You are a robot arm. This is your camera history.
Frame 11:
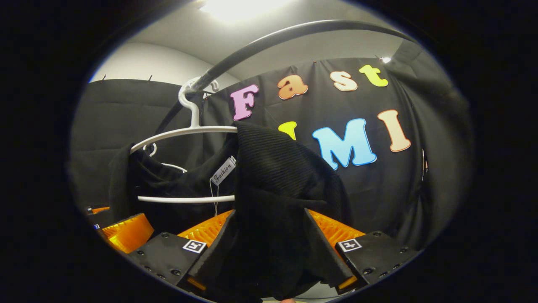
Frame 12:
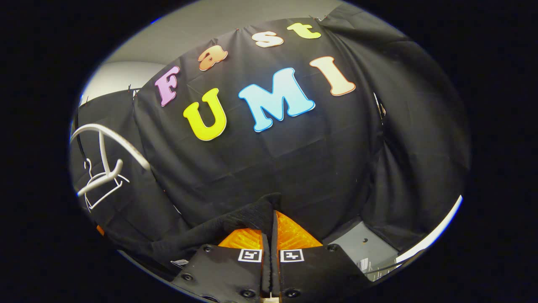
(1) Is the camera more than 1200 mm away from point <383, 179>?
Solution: Nope.
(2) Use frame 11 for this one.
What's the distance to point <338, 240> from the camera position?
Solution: About 71 mm.
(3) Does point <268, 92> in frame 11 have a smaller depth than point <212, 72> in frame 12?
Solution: Nope.
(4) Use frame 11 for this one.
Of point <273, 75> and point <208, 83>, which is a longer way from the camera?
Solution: Point <273, 75>.
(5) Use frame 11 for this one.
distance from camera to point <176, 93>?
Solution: About 800 mm.
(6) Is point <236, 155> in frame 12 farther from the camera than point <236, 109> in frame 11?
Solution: Nope.
